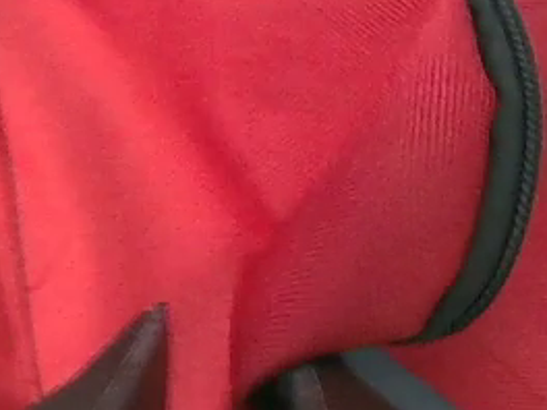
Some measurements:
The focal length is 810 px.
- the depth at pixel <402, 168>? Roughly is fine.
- 13 cm
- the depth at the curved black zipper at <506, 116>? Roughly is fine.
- 13 cm
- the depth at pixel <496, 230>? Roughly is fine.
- 13 cm
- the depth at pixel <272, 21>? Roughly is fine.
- 15 cm
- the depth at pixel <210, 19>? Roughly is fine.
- 16 cm
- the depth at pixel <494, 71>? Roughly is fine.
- 14 cm
